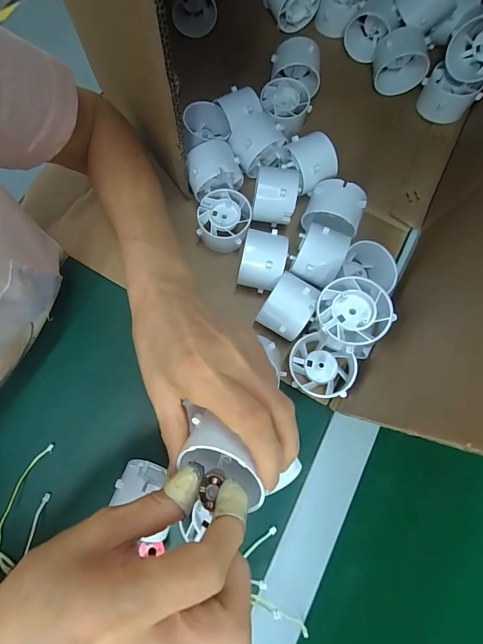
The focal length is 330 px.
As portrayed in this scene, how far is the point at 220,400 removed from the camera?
16.8 centimetres

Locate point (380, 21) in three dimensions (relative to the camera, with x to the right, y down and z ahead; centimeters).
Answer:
(14.1, -30.7, 31.7)

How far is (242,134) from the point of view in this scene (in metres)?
0.290

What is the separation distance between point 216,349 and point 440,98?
34.6 centimetres

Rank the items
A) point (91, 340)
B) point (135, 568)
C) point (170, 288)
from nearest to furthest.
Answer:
point (135, 568) → point (170, 288) → point (91, 340)

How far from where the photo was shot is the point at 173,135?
0.786 feet

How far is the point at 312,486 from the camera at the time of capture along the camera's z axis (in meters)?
0.309

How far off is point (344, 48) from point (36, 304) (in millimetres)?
412

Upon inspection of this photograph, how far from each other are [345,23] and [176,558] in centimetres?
47.3

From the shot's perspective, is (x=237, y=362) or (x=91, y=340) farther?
(x=91, y=340)

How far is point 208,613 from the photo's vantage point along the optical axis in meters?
0.147

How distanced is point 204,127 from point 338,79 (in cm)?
18.0

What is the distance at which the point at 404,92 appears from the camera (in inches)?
13.54

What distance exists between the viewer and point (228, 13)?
14.49 inches

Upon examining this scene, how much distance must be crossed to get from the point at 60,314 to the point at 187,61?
41.7 cm

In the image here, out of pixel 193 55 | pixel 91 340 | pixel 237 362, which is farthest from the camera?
pixel 193 55

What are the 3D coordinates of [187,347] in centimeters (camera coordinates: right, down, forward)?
(-3.0, 1.2, 18.2)

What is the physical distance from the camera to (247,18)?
378mm

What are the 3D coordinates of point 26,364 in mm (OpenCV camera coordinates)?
(-222, 42, 330)

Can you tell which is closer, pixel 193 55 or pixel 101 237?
pixel 101 237

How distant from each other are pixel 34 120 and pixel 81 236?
132mm

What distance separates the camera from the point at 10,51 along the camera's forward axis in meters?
0.172

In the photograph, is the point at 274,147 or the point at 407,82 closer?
the point at 274,147
